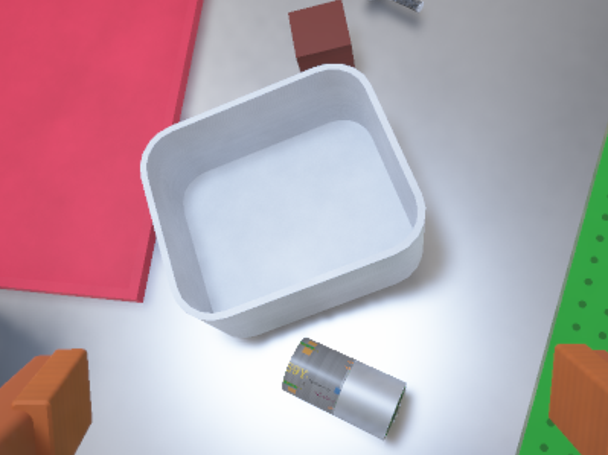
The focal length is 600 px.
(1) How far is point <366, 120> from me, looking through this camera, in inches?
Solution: 15 inches
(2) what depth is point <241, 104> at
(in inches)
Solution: 14 inches
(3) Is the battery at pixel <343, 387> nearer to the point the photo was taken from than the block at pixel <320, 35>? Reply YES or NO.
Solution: YES
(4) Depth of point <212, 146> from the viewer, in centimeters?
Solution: 38 centimeters
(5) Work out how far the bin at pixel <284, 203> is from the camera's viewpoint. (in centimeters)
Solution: 39 centimeters
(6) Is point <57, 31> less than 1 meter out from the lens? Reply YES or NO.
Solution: YES
